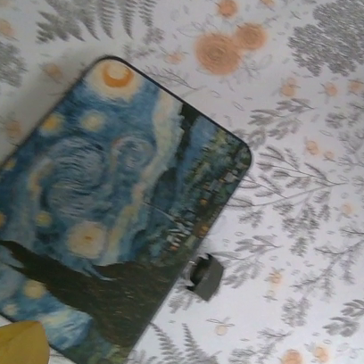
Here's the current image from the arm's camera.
From the viewpoint of this photo, the box at (94,216) is twenty-one centimetres away.
Centering the tool tip on the box at (94,216) calls for a sideways translation of seven centimetres left.
